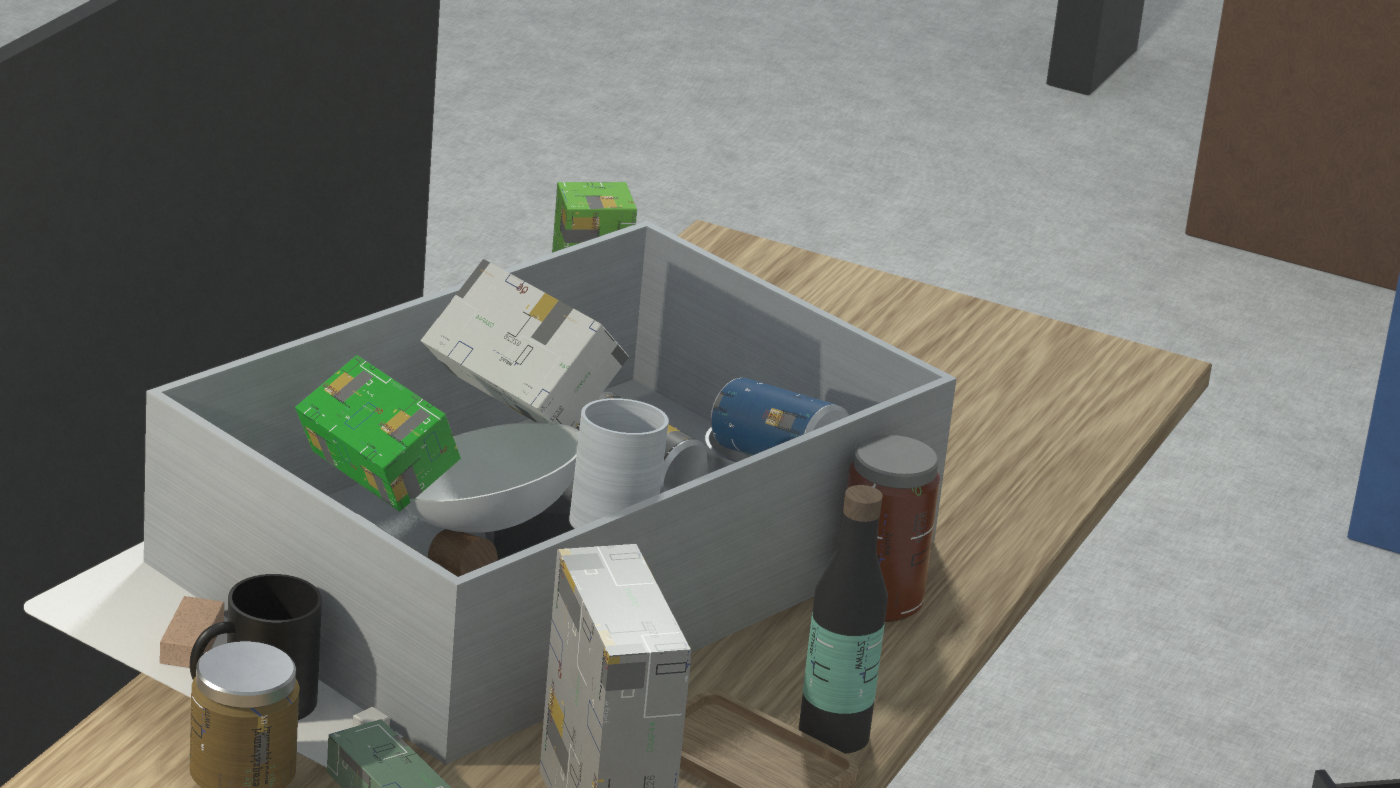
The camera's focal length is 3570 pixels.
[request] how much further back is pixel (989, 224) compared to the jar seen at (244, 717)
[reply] 3.02 metres
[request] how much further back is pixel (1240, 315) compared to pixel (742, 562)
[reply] 2.50 metres
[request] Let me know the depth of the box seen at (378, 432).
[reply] 3.02 metres
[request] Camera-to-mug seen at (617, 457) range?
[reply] 2.96 metres
